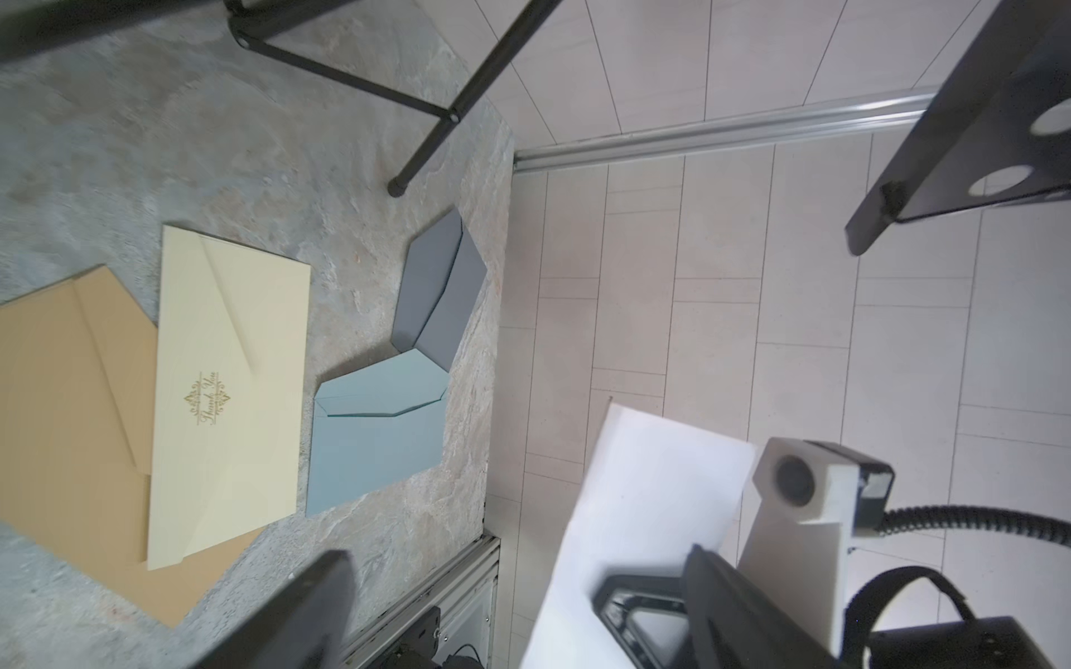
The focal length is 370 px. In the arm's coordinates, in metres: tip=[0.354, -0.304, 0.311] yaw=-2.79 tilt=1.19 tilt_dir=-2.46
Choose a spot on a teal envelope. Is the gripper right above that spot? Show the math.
Teal envelope: at (381, 407)
Where the gripper would land: (36, 416)
Offset right in the picture ≈ 0.251 m
Offset up in the picture ≈ -0.069 m, ignoring height (the point only appears above the landing spot because of the viewpoint)
Picture right, in the arm's axes = (cos(yaw), sin(yaw)) = (cos(-2.79), sin(-2.79)) = (-0.939, -0.344)
Picture up, in the arm's axes = (-sin(yaw), cos(yaw)) = (0.344, -0.939)
Move = offset right * picture right + offset up * picture up = 0.251 * (-0.939, -0.344) + (-0.069) * (0.344, -0.939) = (-0.259, -0.022) m
New position = tip + move = (0.354, -0.304) + (-0.259, -0.022) = (0.095, -0.326) m
Length of the move = sqrt((-0.259)^2 + (-0.022)^2) = 0.260 m
Lined up (within 0.02 m)? 0.260 >= 0.02, so no
